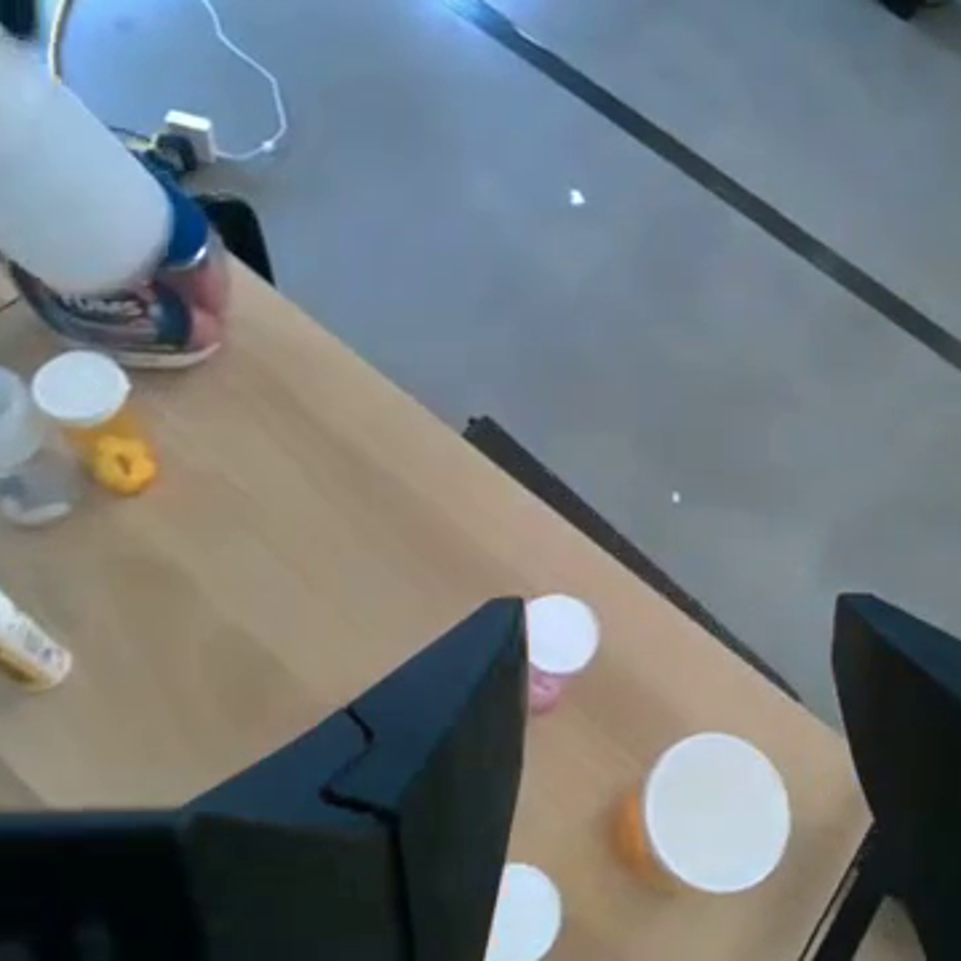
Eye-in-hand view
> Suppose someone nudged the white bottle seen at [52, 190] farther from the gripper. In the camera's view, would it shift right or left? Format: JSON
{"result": "left"}
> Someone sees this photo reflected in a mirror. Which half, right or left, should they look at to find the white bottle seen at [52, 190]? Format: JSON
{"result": "right"}
